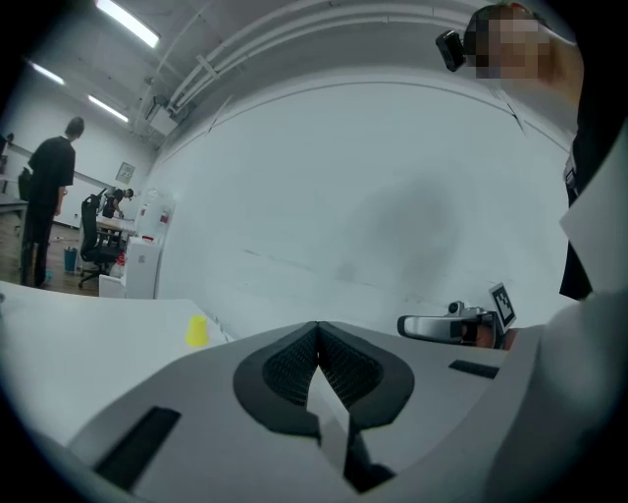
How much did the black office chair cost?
The photo doesn't show what the chair cost.
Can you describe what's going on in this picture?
A wide fisheye view shows a gripper in the foreground at a white work surface, with a plain pale wall behind it and a small yellow object to the left. A person with a blurred face leans in at the right, near another handheld device with a black-and-white marker. In the background on the left, someone in dark clothes stands near a black office chair, and another person bends over a desk.
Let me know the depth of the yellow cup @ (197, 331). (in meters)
0.336
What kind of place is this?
An indoor office or lab-like workspace.
